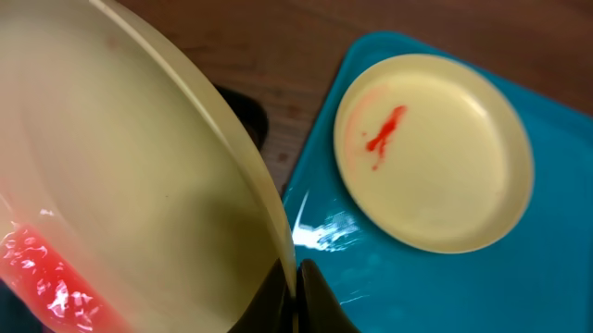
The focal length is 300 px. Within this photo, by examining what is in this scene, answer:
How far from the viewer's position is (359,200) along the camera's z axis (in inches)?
10.02

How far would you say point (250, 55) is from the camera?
294mm

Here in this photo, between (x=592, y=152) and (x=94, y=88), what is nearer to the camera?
(x=94, y=88)

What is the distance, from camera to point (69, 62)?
0.297 ft

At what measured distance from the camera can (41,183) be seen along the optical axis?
0.115m

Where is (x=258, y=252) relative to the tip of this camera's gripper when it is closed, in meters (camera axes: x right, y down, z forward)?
(-0.011, -0.007, 0.001)

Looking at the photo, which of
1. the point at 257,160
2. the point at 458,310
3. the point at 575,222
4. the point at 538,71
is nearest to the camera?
the point at 257,160

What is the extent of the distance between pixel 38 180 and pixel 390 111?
267 millimetres

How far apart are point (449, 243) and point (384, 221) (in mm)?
61

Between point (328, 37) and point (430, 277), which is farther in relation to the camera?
point (328, 37)

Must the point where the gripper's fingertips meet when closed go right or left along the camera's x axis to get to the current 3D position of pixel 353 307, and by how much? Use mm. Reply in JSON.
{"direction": "right", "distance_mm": 48}

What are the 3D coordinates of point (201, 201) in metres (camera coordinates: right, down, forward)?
(-0.029, 0.011, 0.094)

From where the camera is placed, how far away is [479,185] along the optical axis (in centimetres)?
28.1

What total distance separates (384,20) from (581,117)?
227mm

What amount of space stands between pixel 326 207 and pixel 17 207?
0.198 metres

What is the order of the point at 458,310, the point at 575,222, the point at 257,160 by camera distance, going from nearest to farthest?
1. the point at 257,160
2. the point at 458,310
3. the point at 575,222

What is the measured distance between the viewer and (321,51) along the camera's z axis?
0.307 meters

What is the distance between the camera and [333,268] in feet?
0.808

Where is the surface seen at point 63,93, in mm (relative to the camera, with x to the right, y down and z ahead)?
(-75, -23, 97)

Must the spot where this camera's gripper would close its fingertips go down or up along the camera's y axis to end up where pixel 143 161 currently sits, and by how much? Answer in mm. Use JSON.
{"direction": "up", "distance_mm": 36}

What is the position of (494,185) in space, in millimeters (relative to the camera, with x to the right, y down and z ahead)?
(189, 19, 281)

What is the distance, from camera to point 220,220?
0.095 meters

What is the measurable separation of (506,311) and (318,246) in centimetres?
17.1

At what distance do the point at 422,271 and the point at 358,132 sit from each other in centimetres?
13.3

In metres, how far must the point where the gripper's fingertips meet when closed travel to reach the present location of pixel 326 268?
0.161

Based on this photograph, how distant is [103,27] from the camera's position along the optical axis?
0.079m
